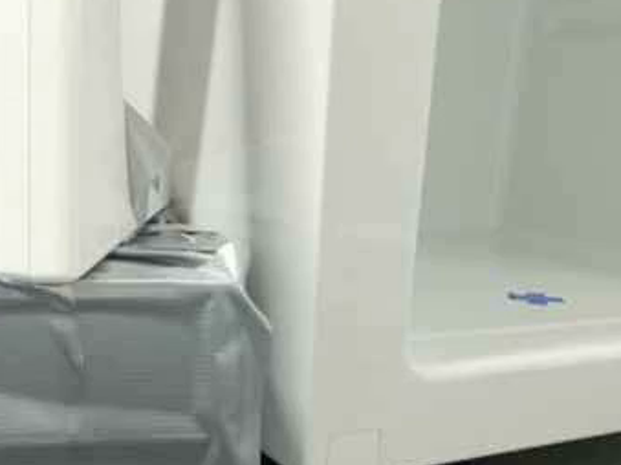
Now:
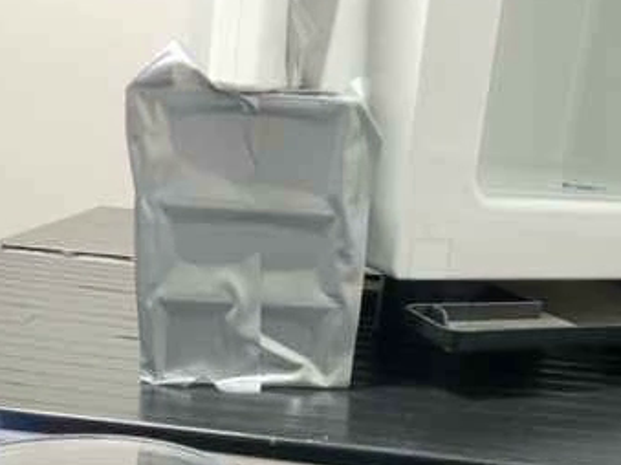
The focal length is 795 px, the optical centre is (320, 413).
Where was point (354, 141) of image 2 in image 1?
[229, 337]
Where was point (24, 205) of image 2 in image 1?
out of view
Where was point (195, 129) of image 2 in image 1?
out of view
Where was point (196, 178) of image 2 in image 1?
out of view
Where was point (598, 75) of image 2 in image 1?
[527, 136]
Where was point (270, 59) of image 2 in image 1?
[89, 223]
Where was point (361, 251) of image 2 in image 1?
out of view
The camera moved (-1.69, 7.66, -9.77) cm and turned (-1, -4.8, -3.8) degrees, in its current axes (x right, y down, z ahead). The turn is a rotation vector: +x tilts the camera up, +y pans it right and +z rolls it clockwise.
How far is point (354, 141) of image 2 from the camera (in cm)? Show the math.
Match in image 1: (229, 337)
Lens distortion: small
Corrected for the turn = (229, 337) rotated by (1, 4.8, 3.8) degrees = (301, 320)
Shift in y = 320 − 141 = 179 px
Pixels from centre = 320 − 413 = -93 px
Depth = (focal length × move down − pixels from centre × move ahead) ÷ shift = (795 × 7.66 − (-93) × (-9.77)) ÷ 179 = (6089.7 − 908.61) ÷ 179 = 5181.09 ÷ 179 = 28.9 cm
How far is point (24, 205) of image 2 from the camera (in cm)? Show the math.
Match in image 1: out of view, so can't triangulate
Estimated depth ≈ 89.7 cm
